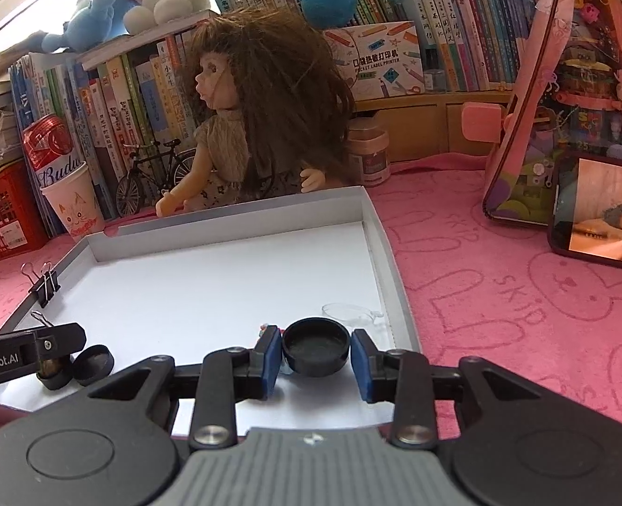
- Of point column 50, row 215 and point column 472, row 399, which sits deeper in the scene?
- Point column 50, row 215.
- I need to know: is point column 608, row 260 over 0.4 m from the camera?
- No.
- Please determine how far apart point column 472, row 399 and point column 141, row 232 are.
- 0.338 m.
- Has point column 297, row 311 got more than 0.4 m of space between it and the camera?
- No.
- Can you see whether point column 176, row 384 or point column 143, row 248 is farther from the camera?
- Point column 143, row 248.
